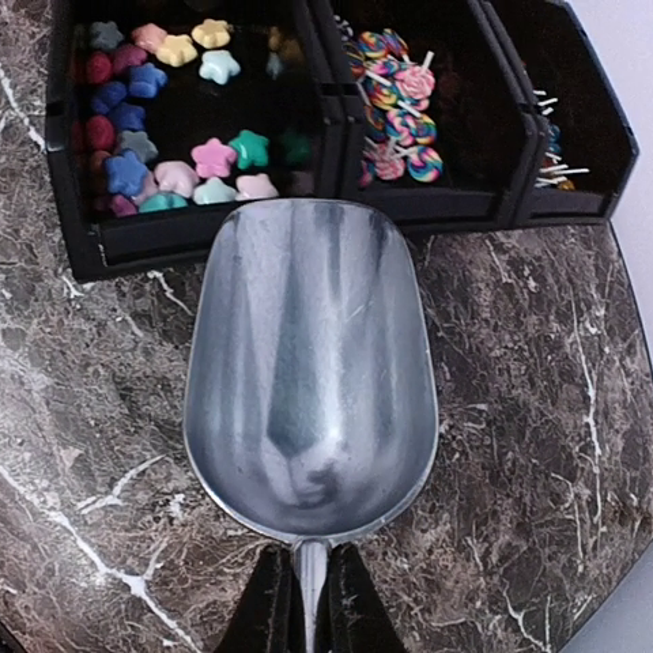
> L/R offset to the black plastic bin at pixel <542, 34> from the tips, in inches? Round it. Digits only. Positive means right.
7
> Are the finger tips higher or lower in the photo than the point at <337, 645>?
higher
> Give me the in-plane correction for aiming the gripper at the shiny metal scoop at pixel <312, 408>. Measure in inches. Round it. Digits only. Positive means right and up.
(0, 1)
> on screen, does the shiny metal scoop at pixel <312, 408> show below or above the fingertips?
above
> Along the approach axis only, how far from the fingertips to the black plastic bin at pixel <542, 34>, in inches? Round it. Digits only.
12
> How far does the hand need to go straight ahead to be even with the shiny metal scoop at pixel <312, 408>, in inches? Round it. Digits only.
1
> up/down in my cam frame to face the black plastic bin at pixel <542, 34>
up
